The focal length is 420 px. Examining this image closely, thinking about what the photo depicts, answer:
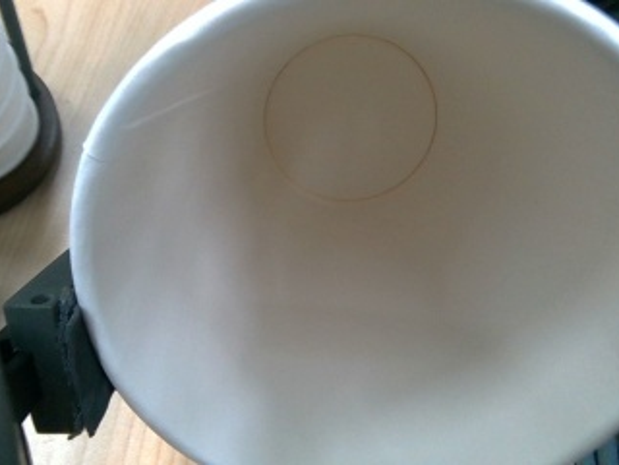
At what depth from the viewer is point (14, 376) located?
0.052 meters

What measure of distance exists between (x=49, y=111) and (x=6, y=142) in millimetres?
38

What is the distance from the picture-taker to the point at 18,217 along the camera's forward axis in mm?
194

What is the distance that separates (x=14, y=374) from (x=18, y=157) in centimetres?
17.8

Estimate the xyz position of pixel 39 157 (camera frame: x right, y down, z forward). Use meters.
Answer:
(-0.133, -0.037, 0.198)

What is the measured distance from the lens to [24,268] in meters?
0.186

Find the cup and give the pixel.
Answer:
(376, 241)

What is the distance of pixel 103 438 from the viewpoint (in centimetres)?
17.0

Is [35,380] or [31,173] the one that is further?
[31,173]

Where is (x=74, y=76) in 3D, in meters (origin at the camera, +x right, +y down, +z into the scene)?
(-0.136, -0.090, 0.234)

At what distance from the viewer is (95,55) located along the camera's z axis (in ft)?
0.801

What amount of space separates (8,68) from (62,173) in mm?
56

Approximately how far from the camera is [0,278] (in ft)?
0.596

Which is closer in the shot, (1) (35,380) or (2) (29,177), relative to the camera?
(1) (35,380)

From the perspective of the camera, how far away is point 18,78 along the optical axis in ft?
0.578

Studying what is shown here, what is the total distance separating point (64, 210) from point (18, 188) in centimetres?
2.2

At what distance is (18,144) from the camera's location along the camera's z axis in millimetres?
186
